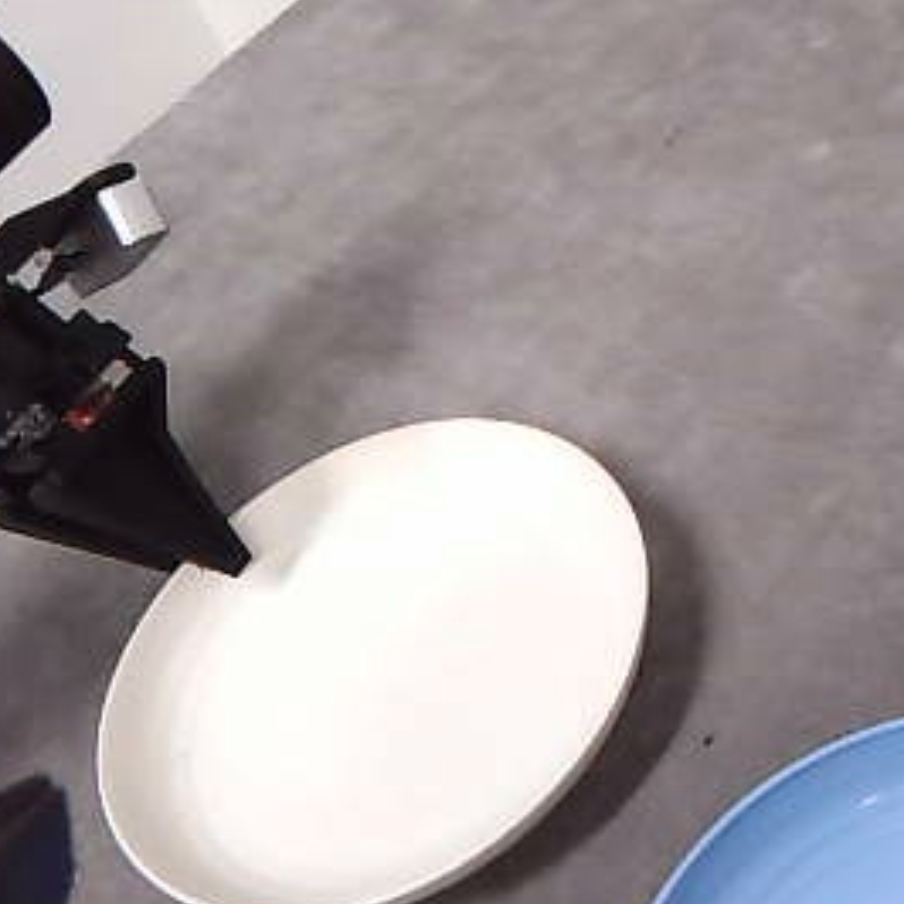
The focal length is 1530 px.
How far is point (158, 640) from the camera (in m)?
0.551
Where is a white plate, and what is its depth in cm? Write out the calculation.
Location: (338, 722)
Edge pixels: (165, 888), (593, 460)
Span in pixels = √((593 - 165)² + (888 - 460)²) = 605 px
True span ≈ 19.5 cm
Depth = focal length · true span / span in pixels = 1530 · 19.5 / 605 = 49.3 cm
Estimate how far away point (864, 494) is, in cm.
51.4
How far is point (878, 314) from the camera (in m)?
0.570
